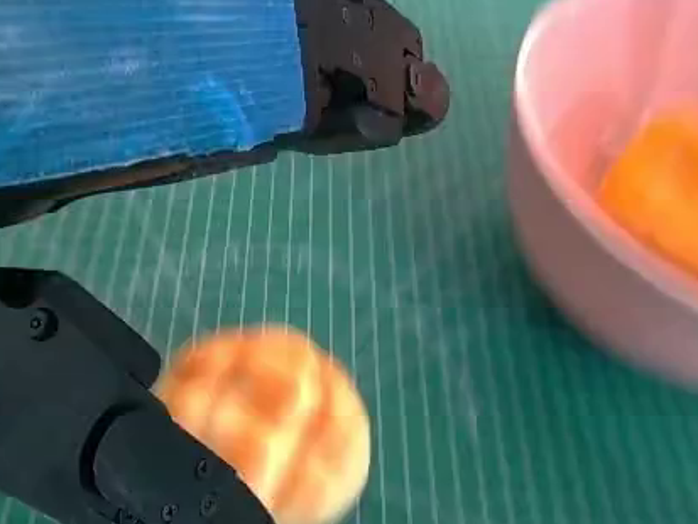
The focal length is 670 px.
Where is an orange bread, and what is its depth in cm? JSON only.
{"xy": [271, 401], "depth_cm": 21.8}
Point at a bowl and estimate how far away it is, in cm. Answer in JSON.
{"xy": [636, 43], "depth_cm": 30.3}
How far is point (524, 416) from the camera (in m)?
0.271
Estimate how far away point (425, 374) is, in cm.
27.8
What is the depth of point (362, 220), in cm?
32.1
